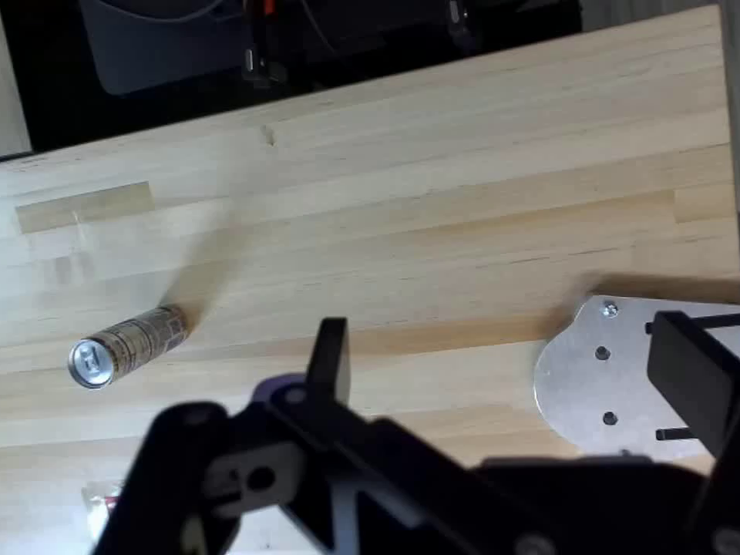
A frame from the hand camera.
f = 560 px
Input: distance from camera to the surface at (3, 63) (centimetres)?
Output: 66.2 cm
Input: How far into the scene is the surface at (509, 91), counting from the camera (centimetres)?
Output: 54.4 cm
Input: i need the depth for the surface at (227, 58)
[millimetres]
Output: 587 mm
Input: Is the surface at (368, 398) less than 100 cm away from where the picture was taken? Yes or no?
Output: yes
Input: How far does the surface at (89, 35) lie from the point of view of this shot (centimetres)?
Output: 61.8 cm
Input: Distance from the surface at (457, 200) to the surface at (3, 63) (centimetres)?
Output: 54.4 cm
